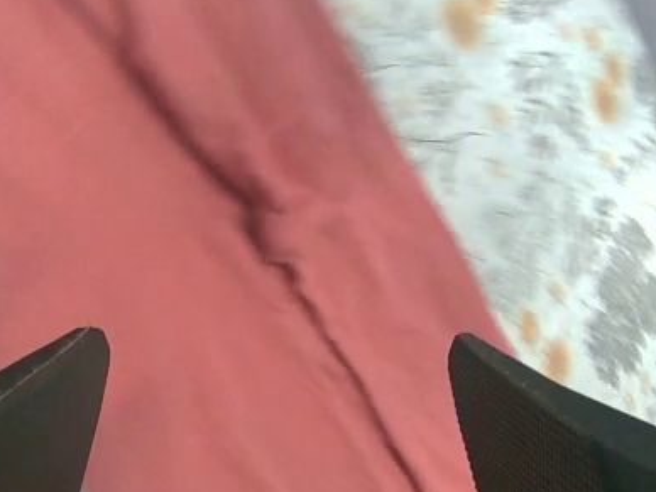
Of point <560, 208> and point <276, 54>, the camera is closer to point <276, 54>.
Of point <103, 355> and point <535, 54>, the camera is closer to point <103, 355>.
Of point <393, 75> and point <53, 229>, the camera is closer to point <53, 229>.
Point <134, 240> is at a depth of 271 millimeters.
The distance of point <535, 54> from point <276, 54> is about 256 millimeters.
